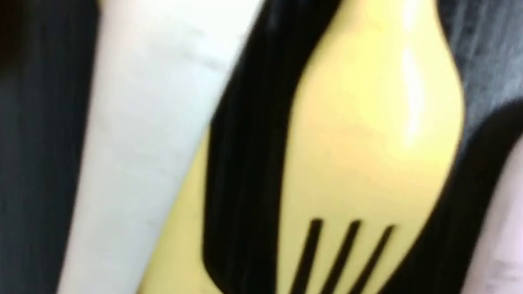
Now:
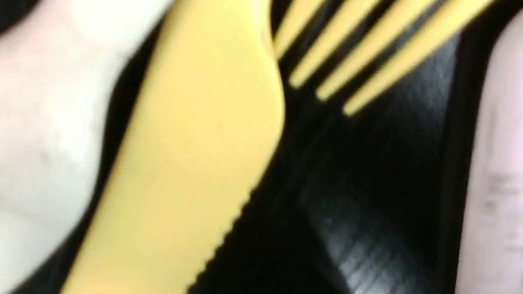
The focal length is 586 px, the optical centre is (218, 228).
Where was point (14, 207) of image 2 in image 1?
out of view
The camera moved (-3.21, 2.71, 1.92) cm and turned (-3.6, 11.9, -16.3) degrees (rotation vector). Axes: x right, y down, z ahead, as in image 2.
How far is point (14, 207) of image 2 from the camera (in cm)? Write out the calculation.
Same point in image 1: out of view, so can't triangulate
Estimated depth: about 8.2 cm
